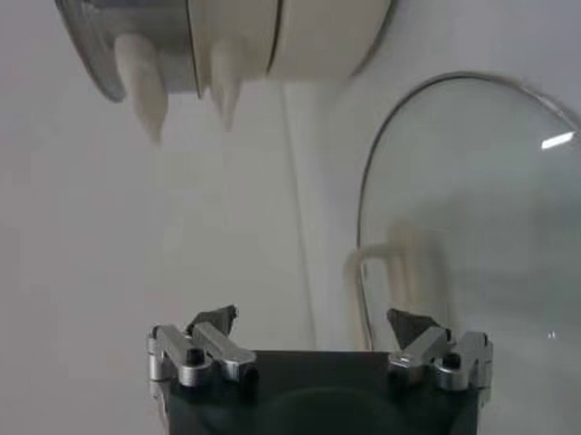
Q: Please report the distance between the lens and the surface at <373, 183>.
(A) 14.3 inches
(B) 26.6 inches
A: (A) 14.3 inches
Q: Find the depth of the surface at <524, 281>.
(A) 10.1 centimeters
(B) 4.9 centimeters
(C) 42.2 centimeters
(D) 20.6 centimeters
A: (D) 20.6 centimeters
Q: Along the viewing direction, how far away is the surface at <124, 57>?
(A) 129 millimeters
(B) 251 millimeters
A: (B) 251 millimeters
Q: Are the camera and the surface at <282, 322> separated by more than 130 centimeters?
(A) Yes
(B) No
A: (B) No
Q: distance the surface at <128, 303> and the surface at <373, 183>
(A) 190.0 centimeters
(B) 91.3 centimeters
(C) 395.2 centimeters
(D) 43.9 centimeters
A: (D) 43.9 centimeters
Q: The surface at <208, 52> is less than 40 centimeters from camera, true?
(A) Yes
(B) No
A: (A) Yes
